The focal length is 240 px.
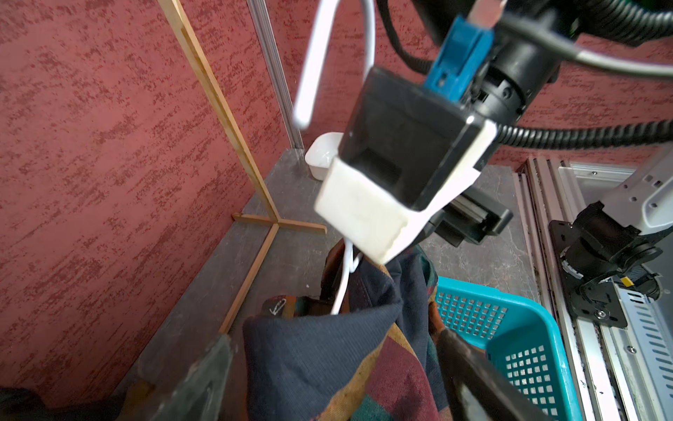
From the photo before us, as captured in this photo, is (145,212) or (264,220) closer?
(145,212)

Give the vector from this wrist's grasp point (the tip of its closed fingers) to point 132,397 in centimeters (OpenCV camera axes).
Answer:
(-28.4, 19.9, 23.7)

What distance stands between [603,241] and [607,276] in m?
0.08

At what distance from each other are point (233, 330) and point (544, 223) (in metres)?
0.69

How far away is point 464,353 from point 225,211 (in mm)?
651

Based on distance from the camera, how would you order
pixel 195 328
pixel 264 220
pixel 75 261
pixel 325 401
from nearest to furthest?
pixel 325 401 < pixel 75 261 < pixel 195 328 < pixel 264 220

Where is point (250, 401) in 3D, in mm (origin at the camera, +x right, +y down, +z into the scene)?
(-34, 74, 96)

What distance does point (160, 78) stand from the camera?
17.24 inches

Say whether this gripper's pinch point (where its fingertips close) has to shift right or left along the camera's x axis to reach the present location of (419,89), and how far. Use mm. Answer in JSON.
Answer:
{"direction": "right", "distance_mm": 20}

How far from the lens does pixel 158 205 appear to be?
469 mm

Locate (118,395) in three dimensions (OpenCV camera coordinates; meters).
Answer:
(-0.312, 0.253, 0.341)

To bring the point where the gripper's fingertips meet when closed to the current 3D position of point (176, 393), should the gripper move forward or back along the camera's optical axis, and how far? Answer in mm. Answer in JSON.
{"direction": "back", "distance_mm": 31}

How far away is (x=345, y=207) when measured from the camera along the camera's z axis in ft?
0.24

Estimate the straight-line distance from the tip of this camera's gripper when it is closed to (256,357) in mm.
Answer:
33

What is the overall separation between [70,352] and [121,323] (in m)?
0.07

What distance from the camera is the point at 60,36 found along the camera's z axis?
315mm

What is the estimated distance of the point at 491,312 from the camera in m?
0.35

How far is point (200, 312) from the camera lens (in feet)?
1.66

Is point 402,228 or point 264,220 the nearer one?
point 402,228

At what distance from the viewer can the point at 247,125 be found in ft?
2.18

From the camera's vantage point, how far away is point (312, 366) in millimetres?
91

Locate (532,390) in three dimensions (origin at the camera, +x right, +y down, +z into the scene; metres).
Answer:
(0.255, 0.218, 0.301)

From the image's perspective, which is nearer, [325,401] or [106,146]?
[325,401]

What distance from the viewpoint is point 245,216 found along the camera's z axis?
64.3cm

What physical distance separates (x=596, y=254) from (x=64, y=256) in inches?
32.77

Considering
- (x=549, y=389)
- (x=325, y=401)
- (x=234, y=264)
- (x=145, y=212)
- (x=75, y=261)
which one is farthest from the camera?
(x=234, y=264)
